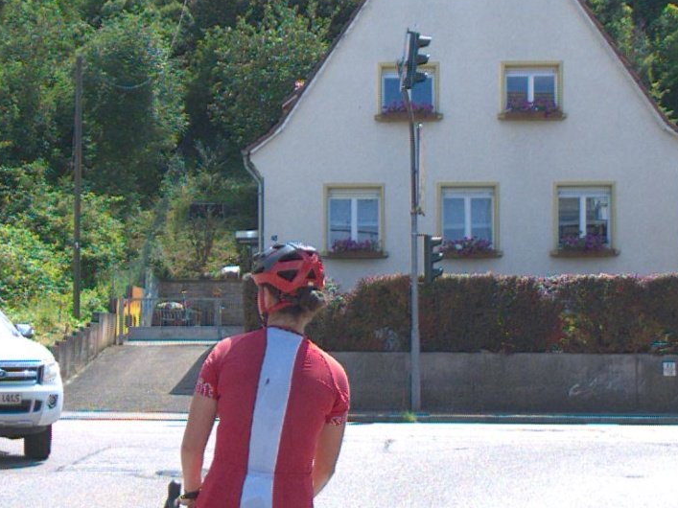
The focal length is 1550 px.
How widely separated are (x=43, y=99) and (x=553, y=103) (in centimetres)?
2521

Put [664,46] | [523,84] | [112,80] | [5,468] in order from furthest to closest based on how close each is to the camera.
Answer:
[664,46], [112,80], [523,84], [5,468]

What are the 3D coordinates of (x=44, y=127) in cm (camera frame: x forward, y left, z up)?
(5453, 1046, 431)

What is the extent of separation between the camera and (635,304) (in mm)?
29582

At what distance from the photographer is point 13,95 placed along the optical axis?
53.7 metres

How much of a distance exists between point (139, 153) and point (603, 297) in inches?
1122

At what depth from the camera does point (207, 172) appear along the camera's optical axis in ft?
197

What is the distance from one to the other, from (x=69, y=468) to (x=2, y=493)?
88.1 inches

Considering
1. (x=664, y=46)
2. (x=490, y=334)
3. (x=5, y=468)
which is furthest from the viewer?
(x=664, y=46)

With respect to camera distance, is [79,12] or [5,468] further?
[79,12]

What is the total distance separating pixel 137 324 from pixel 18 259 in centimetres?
910

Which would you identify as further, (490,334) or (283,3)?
(283,3)

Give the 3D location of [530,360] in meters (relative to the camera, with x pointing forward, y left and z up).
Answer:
(29.69, -3.62, -1.94)

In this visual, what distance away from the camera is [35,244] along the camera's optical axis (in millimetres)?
45933

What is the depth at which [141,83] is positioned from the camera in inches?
2126

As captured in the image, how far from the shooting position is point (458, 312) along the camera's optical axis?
29670 millimetres

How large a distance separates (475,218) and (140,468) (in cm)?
2111

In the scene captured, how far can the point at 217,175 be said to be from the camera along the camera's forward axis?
60.4 meters

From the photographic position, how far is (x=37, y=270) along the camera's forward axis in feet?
130

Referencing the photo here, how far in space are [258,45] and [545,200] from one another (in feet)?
86.6

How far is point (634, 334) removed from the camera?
29630mm

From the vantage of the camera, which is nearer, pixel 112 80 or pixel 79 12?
pixel 112 80

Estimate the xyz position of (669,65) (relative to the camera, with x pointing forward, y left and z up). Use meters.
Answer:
(67.11, -13.96, 7.59)
